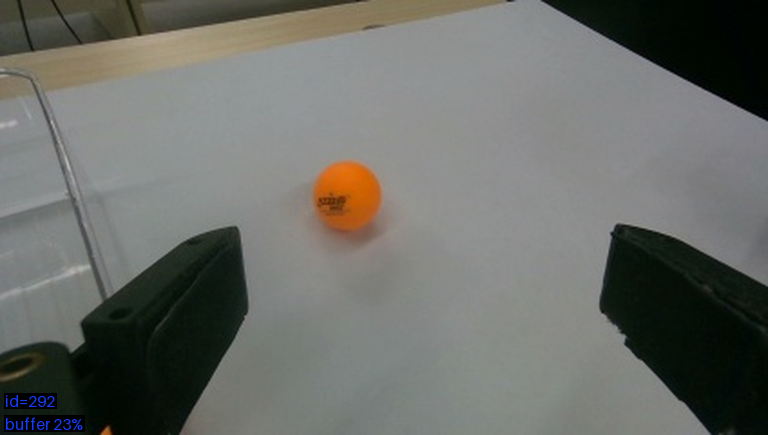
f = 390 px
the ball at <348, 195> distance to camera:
21 centimetres
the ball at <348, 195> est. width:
4 centimetres
